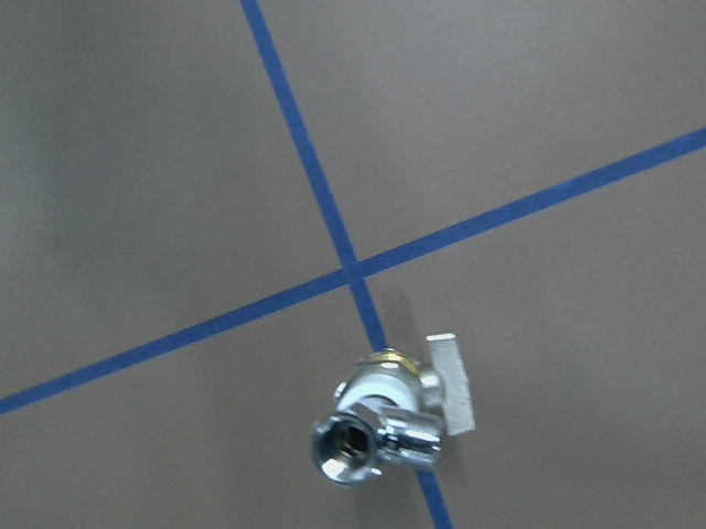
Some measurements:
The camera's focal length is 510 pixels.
Operator: Determine whether the surface at (322, 416) is located at a distance greater than 0.66 m from the camera.
A. No B. Yes
Robot: A.
Operator: How far back from the lens is the surface at (346, 346)?
A. 0.176 m B. 0.303 m C. 0.521 m D. 0.896 m
Robot: B.
Operator: the surface at (574, 428) or the surface at (129, 292) nearer to camera
A. the surface at (129, 292) B. the surface at (574, 428)
Robot: B.
